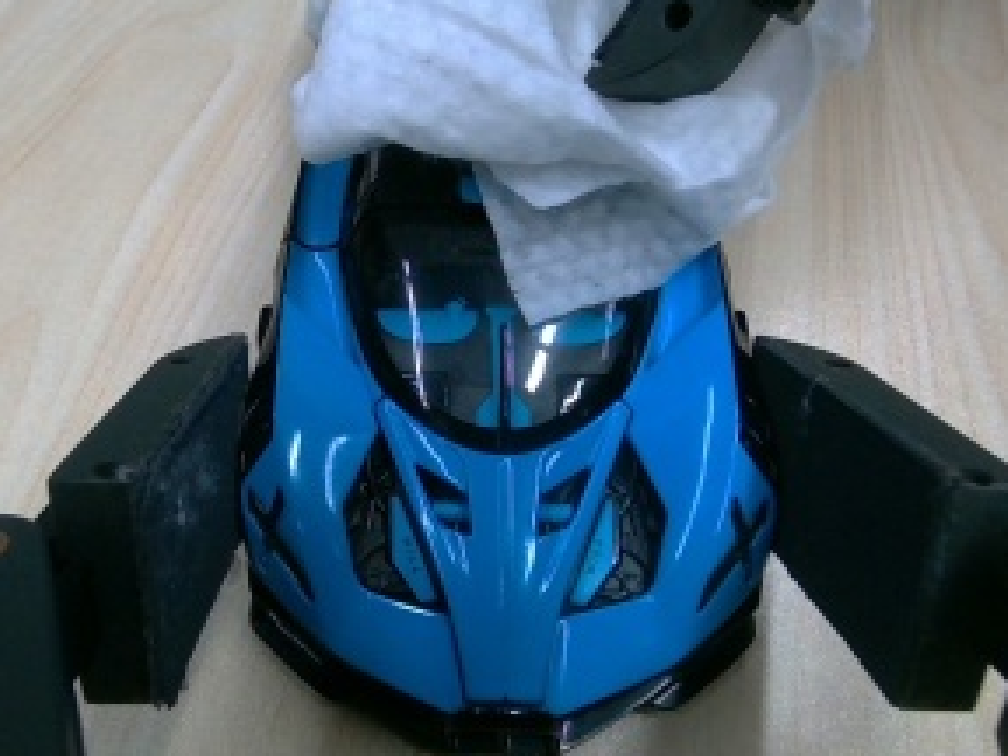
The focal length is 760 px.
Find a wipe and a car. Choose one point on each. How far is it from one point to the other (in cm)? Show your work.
Wipe: at (470, 5), depth ~ 7.2 cm
Car: at (509, 491), depth ~ 7.9 cm
Difference across the image ~ 4.8 cm
Depth difference = 7.9 - 7.2 = 0.7 cm
Straight-line distance = sqrt(difference across the image**2 + depth difference**2) = sqrt(4.8**2 + 0.7**2) = 4.9 cm
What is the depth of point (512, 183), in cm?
8.1
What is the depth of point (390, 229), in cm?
9.2
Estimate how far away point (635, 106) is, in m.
0.078
